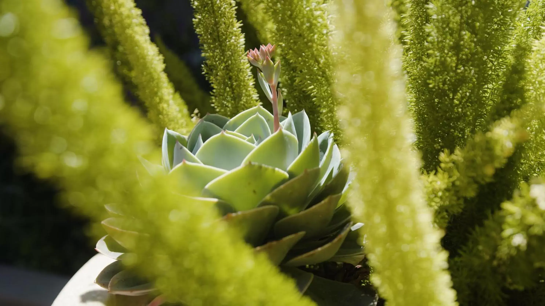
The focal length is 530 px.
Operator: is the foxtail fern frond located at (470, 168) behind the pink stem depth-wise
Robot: no
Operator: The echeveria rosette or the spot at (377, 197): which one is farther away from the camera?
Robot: the echeveria rosette
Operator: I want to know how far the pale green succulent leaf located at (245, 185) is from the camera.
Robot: approximately 33.0 cm
